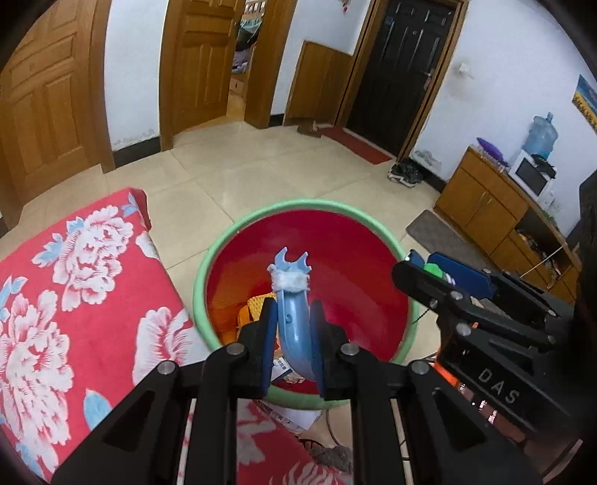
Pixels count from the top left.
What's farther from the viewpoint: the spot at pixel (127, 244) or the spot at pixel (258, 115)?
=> The spot at pixel (258, 115) is further.
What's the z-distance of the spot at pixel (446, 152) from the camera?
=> That's 1.62 m.
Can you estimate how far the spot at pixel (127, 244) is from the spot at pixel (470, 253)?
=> Around 1.78 m, point to point.
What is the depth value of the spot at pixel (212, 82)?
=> It's about 1.54 m away.
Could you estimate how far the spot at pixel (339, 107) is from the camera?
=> 2.19 m from the camera.
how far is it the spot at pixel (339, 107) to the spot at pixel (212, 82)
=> Just about 1.38 m.
